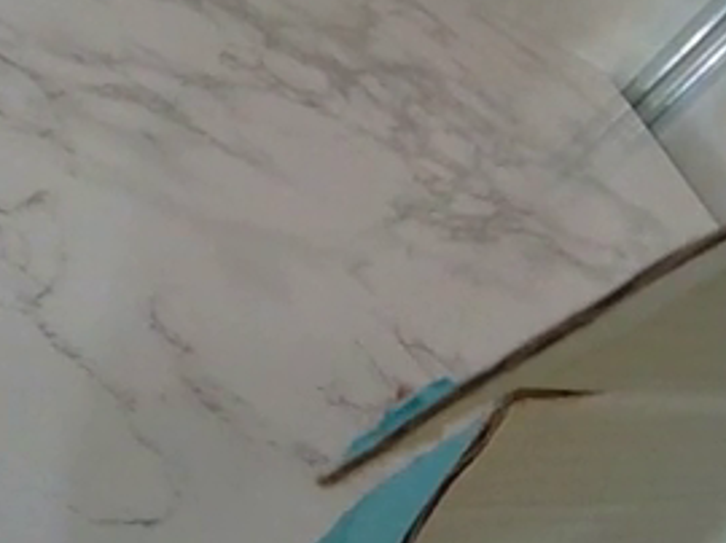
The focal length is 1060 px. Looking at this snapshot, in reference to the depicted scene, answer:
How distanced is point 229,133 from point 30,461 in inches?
7.03

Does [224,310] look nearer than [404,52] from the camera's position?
Yes

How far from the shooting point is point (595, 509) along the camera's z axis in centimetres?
10.6

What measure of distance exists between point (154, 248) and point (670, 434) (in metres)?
0.223

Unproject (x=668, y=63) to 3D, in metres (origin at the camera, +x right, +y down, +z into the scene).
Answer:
(0.235, -0.160, 0.823)

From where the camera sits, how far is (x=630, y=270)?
55.1cm

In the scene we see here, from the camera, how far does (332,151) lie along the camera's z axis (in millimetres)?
416

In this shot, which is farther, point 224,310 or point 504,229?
point 504,229

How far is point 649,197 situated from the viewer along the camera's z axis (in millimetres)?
665

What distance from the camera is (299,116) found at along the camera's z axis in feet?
1.375

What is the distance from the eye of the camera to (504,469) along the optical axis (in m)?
0.089

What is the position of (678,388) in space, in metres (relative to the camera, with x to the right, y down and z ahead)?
(0.025, 0.009, 0.085)

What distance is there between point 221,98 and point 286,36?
0.291ft

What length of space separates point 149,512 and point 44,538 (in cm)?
2.8

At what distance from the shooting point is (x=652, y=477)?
0.338ft

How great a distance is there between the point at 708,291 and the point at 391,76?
455mm

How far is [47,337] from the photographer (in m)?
0.247

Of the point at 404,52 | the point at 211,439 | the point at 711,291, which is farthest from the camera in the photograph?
the point at 404,52

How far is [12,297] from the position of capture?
0.248 metres

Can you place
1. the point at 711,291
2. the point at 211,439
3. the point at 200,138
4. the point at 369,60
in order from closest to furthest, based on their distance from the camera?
the point at 711,291
the point at 211,439
the point at 200,138
the point at 369,60

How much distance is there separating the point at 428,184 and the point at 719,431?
361 mm

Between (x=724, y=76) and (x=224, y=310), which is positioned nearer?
(x=224, y=310)

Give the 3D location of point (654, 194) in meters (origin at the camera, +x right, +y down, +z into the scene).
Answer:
(0.186, -0.049, 0.679)
